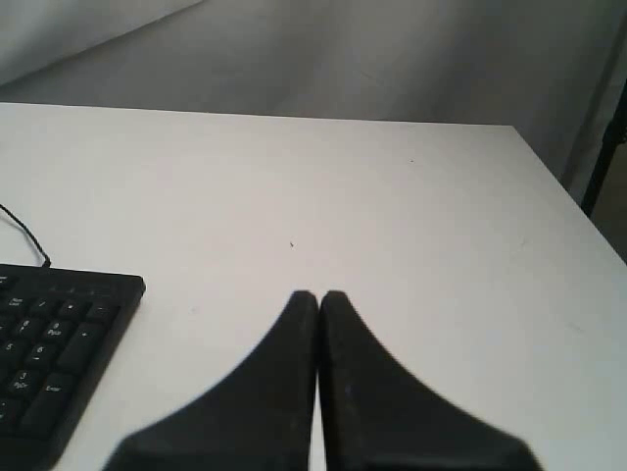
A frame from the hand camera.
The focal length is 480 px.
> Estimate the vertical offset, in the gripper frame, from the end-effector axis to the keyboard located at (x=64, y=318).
10.1 cm down
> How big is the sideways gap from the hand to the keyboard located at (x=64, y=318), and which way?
16.3 cm left
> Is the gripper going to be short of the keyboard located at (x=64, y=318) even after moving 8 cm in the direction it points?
yes
